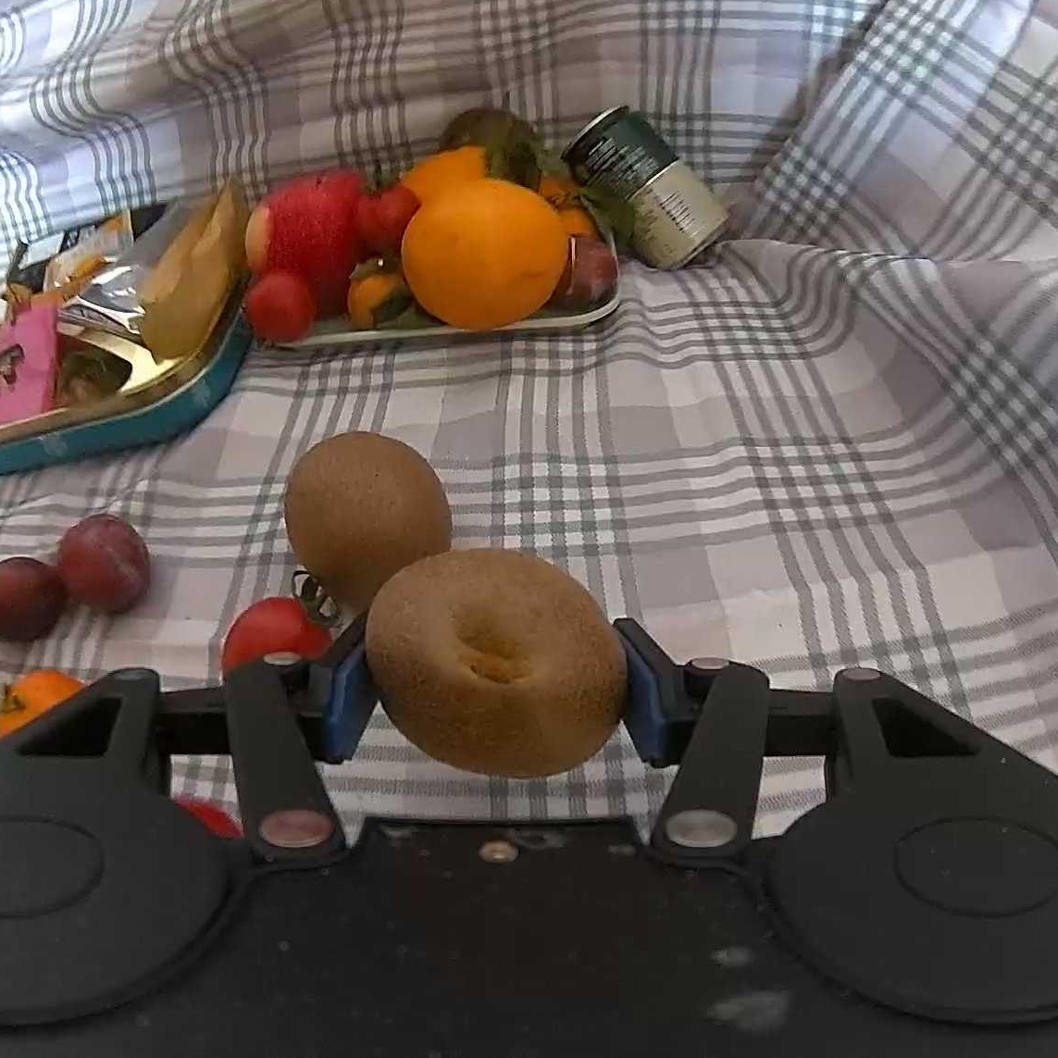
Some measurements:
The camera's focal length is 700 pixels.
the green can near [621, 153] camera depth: 0.359m.
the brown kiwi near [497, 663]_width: 0.042m.
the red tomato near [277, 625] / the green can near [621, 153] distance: 0.307m.
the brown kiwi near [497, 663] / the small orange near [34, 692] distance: 0.175m.
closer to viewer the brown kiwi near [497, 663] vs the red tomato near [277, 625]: The brown kiwi.
